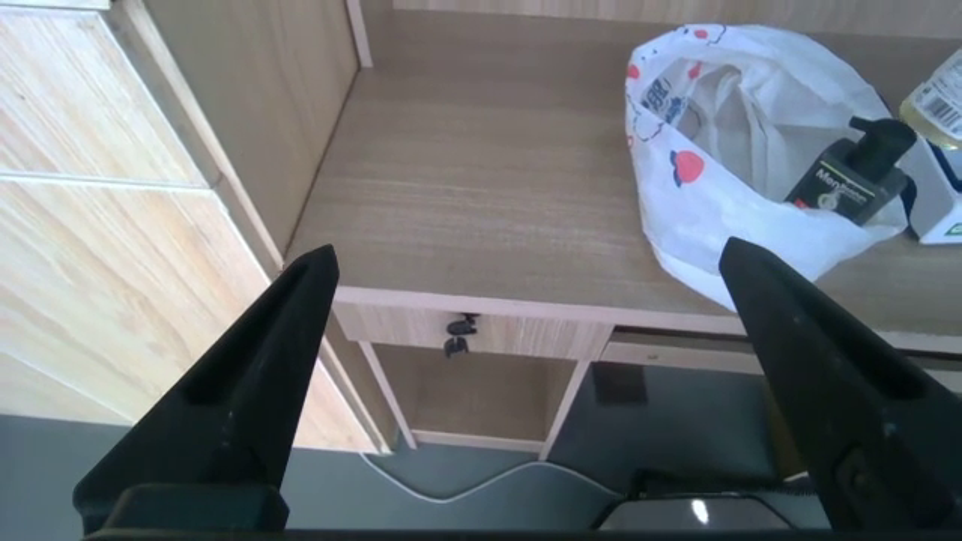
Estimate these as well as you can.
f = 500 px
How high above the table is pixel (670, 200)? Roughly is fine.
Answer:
Measured up from the table, pixel (670, 200) is at 7 cm.
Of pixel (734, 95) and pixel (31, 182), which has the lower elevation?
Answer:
The one that's lower is pixel (734, 95).
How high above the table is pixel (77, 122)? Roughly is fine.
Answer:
Pixel (77, 122) is 16 cm above the table.
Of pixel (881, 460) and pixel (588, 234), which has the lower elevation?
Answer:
The one that's lower is pixel (588, 234).
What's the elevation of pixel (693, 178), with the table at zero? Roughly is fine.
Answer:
Relative to the table, the height of pixel (693, 178) is 9 cm.
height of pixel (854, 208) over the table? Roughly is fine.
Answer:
Relative to the table, the height of pixel (854, 208) is 7 cm.
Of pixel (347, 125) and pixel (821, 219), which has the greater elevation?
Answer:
The one that's higher is pixel (821, 219).
